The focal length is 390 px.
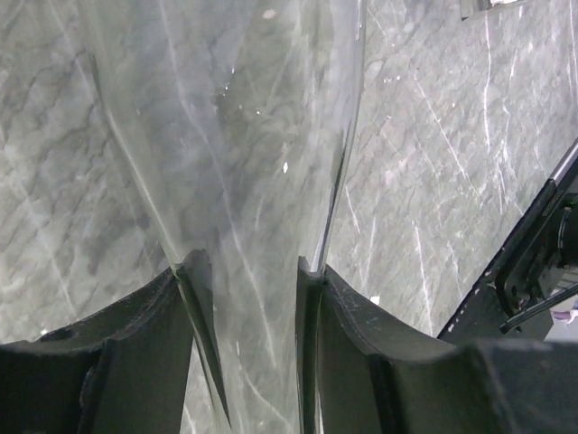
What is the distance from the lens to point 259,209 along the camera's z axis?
0.596ft

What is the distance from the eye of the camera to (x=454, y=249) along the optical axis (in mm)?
293

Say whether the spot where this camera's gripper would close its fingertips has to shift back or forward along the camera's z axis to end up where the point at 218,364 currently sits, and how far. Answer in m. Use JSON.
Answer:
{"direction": "forward", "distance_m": 0.020}

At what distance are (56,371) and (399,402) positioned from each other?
0.148 ft

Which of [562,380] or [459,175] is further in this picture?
[459,175]

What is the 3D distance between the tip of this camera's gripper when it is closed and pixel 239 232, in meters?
0.031

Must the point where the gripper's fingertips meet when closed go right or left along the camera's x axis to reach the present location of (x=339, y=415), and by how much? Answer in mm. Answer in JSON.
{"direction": "right", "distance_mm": 23}

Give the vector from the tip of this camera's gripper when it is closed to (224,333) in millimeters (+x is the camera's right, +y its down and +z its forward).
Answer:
(-16, 33, 21)

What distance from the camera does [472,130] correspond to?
11.31 inches

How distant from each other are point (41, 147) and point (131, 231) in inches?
1.85

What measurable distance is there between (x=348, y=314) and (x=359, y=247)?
0.153 meters

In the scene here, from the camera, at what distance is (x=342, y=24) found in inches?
8.31

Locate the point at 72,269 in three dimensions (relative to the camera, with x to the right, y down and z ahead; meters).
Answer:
(-0.089, 0.022, 0.155)

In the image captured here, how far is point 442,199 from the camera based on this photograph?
0.911ft

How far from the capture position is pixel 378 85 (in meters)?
0.233

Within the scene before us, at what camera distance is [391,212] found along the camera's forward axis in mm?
252

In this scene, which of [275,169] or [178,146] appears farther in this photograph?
[275,169]

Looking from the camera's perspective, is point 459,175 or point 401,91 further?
point 459,175

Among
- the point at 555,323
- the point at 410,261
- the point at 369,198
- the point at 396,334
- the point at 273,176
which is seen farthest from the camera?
the point at 555,323

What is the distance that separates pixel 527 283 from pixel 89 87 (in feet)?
1.166

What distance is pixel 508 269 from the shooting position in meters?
0.325

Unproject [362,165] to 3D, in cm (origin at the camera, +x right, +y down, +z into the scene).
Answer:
(4.3, -3.1, 23.3)

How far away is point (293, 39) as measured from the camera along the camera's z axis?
0.615ft

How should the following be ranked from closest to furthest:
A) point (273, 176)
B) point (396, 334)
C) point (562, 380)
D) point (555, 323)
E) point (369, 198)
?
point (562, 380) < point (396, 334) < point (273, 176) < point (369, 198) < point (555, 323)

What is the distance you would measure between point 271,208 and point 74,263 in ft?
0.289

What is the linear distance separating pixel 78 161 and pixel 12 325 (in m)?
0.069

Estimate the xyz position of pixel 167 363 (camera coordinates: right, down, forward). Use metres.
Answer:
(-0.031, 0.037, 0.097)
